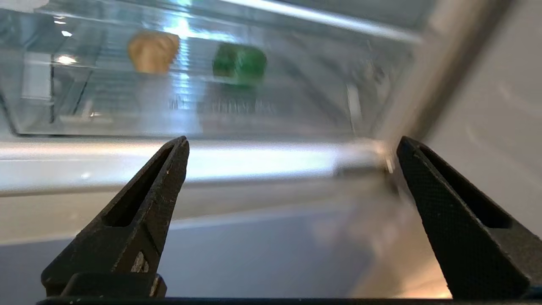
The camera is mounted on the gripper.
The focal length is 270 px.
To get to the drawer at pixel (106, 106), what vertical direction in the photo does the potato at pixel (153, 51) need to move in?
Down.

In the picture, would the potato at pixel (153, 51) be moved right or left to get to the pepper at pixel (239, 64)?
Right.

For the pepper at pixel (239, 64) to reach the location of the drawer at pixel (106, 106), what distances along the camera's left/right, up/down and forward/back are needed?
13.3 centimeters left, then 4.9 centimeters down, then 2.0 centimeters back.

